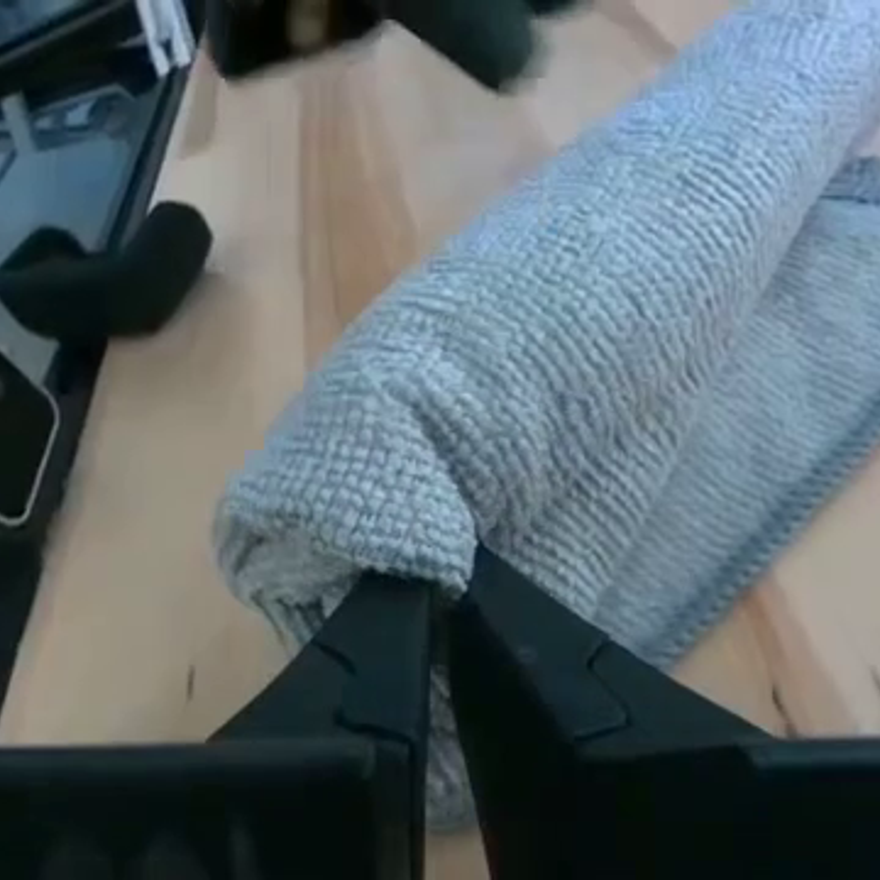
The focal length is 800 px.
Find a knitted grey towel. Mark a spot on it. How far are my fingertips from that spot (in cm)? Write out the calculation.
Where the fingertips would meet: at (452, 575), depth ≈ 10.9 cm
Knitted grey towel: at (607, 394), depth ≈ 11.4 cm
Forward = object depth - fingertip depth = 11.4 - 10.9 = 0.5 cm
Right of the fingertips ≈ 2.3 cm
Down from the fingertips ≈ -2.5 cm
Straight-line distance = sqrt(forward^2 + right^2 + down^2) = sqrt(0.5^2 + 2.3^2 + (-2.5)^2) = 3.4 cm
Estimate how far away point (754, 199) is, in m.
0.136
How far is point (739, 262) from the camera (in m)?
0.132
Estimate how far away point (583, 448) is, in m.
0.113
